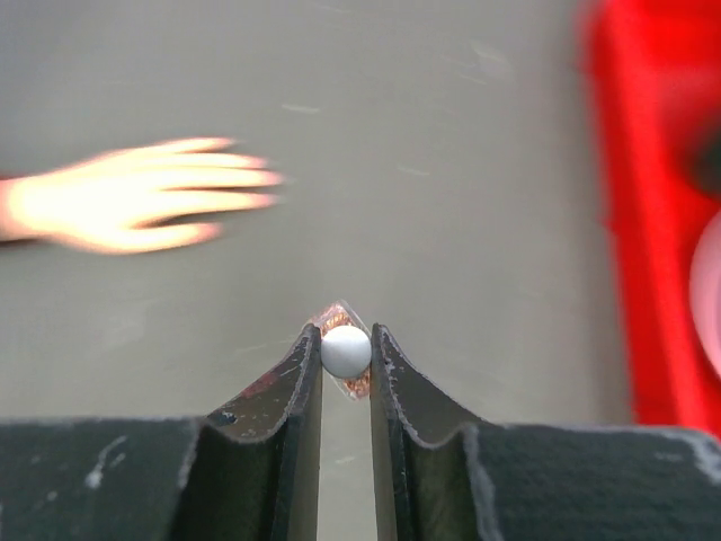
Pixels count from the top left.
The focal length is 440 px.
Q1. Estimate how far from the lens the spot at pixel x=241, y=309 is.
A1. 357 mm

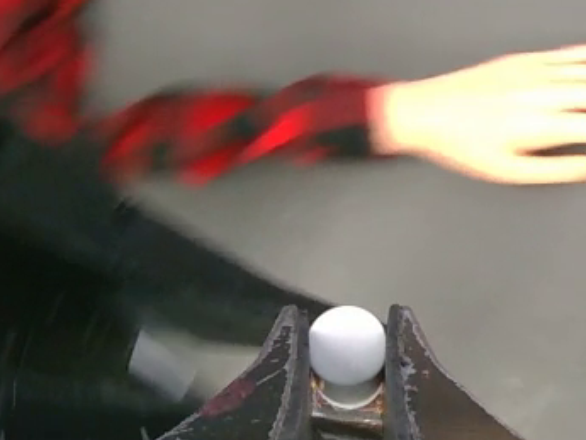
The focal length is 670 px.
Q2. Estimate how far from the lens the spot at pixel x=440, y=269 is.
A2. 444 mm

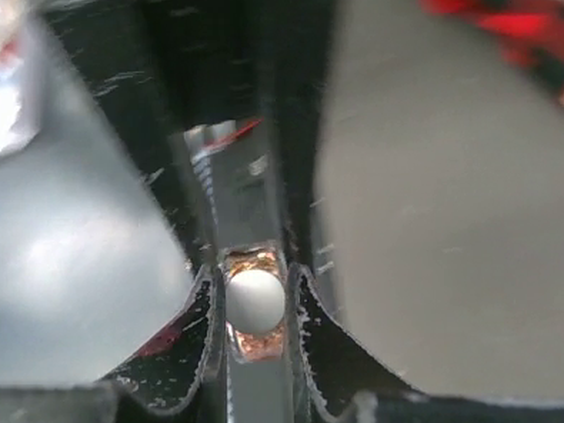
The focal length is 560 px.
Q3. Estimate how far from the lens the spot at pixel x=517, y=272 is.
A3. 438 mm

